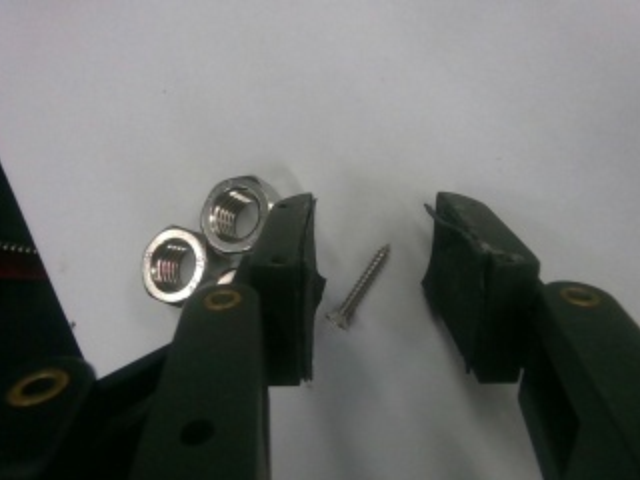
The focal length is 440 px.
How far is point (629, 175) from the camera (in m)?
0.10
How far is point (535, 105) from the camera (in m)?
0.11
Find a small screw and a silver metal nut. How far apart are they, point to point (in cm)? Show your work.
Small screw: pixel (339, 315), depth ≈ 11.0 cm
Silver metal nut: pixel (243, 199), depth ≈ 11.8 cm
Gap across the image ≈ 4.0 cm
Depth gap = 11.8 - 11.0 = 0.8 cm
Distance = sqrt(gap across the image^2 + depth gap^2) = sqrt(4.0^2 + 0.8^2) = 4.1 cm
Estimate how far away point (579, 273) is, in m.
0.10
